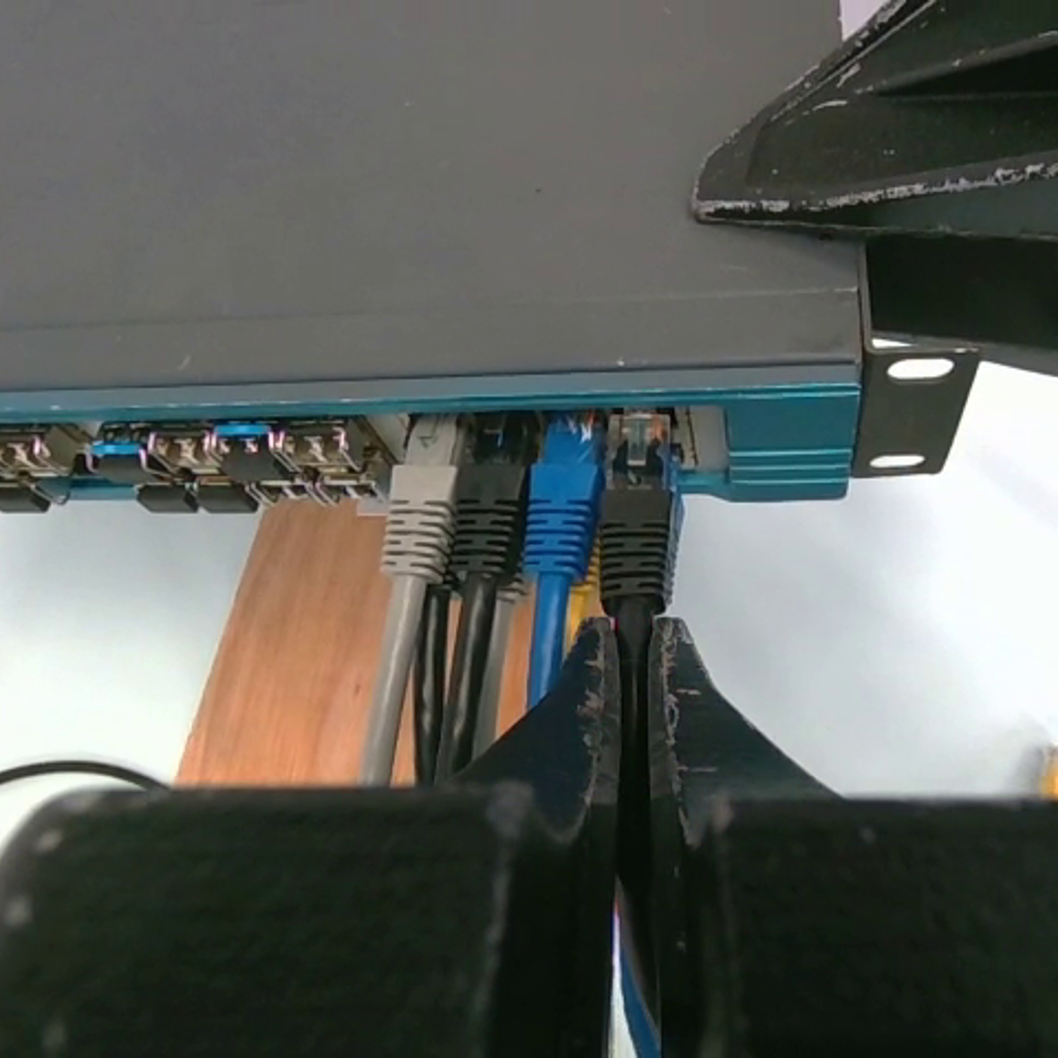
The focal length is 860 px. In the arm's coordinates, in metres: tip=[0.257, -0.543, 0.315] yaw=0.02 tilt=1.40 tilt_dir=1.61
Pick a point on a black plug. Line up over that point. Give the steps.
Black plug: at (638, 541)
Going straight down, the gripper lands at: (721, 881)
Error right in the image: about 0.000 m
Error up in the image: about 0.016 m
Image right, in the arm's axes = (cos(yaw), sin(yaw)) = (cos(0.02), sin(0.02)) = (1.000, 0.020)
Image up, in the arm's axes = (-sin(yaw), cos(yaw)) = (-0.020, 1.000)
Move = error right * image right + error up * image up = 0.000 * (1.000, 0.020) + 0.016 * (-0.020, 1.000) = (0.000, 0.016) m
New position = tip + move = (0.257, -0.543) + (0.000, 0.016) = (0.257, -0.527) m
Distance to move = sqrt(0.000^2 + 0.016^2) = 0.016 m
Lined up already (within 0.02 m)? 0.016 < 0.02, so yes
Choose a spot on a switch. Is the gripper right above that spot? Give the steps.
Switch: at (378, 177)
Going straight down, the gripper lands at: (721, 881)
Error right in the image: about -0.056 m
Error up in the image: about 0.105 m
Image right, in the arm's axes = (cos(yaw), sin(yaw)) = (cos(0.02), sin(0.02)) = (1.000, 0.020)
Image up, in the arm's axes = (-sin(yaw), cos(yaw)) = (-0.020, 1.000)
Move = error right * image right + error up * image up = -0.056 * (1.000, 0.020) + 0.105 * (-0.020, 1.000) = (-0.058, 0.104) m
New position = tip + move = (0.257, -0.543) + (-0.058, 0.104) = (0.199, -0.439) m
Distance to move = sqrt((-0.058)^2 + 0.104^2) = 0.119 m
Lined up (within 0.02 m)? 0.119 >= 0.02, so no
